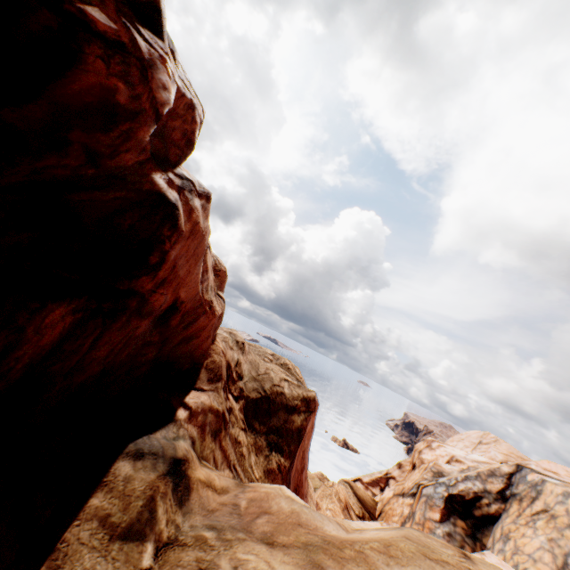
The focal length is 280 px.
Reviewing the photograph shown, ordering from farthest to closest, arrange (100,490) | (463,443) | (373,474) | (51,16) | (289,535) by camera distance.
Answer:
(373,474)
(463,443)
(289,535)
(100,490)
(51,16)

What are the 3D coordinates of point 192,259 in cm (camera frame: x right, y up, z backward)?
(-267, 73, -825)

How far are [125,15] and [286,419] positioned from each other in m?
14.1

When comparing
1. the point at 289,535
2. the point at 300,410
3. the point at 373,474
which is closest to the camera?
the point at 289,535

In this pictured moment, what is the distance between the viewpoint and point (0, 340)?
4.11 meters

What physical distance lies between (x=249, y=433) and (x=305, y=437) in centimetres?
345

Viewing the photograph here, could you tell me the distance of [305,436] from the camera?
46.5 feet

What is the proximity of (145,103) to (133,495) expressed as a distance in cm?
724

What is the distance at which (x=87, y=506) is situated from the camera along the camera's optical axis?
484cm

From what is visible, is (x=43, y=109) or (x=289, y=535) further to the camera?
(x=289, y=535)

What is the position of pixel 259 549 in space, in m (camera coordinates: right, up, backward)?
(-0.45, -4.72, -5.09)

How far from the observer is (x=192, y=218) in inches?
294

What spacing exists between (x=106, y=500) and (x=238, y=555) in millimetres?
2507

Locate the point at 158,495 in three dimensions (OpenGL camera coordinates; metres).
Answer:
(-2.40, -4.01, -5.42)

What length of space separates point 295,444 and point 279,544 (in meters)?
7.80

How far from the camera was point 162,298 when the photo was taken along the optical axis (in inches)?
301

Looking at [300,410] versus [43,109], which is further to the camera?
[300,410]

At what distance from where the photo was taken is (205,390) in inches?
386

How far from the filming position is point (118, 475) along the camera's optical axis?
5480mm

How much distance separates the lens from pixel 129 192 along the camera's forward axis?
566 centimetres

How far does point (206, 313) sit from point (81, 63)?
729 cm

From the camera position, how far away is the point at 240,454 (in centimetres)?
1052

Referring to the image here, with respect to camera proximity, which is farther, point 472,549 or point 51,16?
point 472,549
